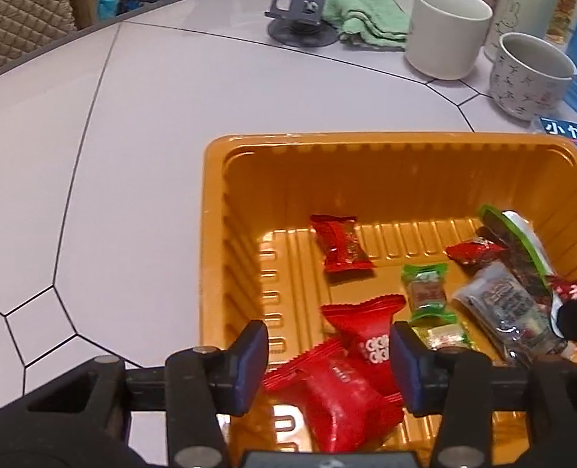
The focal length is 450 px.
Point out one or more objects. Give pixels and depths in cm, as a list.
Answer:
- pale table [113,141]: 37.8 cm

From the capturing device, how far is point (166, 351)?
267 millimetres

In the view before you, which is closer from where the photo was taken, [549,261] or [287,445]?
[287,445]

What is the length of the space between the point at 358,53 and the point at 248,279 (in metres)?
0.329

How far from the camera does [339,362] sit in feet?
0.775

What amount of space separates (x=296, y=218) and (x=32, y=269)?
0.202m

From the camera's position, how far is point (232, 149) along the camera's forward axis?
0.276 m

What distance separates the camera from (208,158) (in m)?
0.271

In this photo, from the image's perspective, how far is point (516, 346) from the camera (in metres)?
0.247

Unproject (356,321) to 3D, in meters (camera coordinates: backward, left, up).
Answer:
(-0.247, -0.038, -0.049)

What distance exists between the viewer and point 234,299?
23.2cm

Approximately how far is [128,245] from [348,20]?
13.31 inches

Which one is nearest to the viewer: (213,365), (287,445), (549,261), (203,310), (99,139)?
(213,365)

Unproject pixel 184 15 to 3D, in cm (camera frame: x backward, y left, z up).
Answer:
(-52.9, 14.2, 28.4)

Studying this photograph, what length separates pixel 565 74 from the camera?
0.382 meters

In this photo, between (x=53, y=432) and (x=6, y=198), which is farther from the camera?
(x=6, y=198)

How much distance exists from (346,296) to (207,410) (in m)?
0.220

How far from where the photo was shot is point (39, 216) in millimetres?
325
